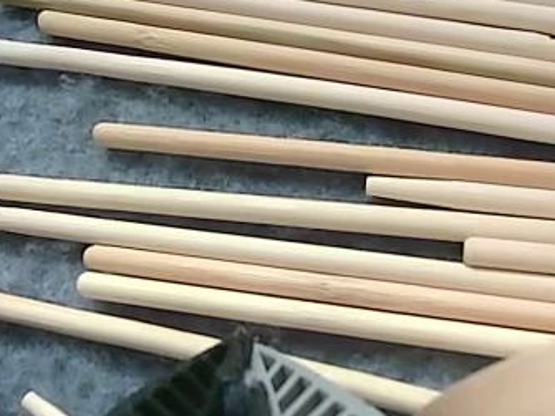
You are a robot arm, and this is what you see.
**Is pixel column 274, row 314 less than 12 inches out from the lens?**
yes

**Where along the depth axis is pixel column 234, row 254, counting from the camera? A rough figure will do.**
6 inches

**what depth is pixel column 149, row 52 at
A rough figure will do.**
7 inches

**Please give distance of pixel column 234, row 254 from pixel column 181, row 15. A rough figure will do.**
2 inches

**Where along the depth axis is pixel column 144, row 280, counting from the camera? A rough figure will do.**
6 inches

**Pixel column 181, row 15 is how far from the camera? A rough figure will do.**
7 inches

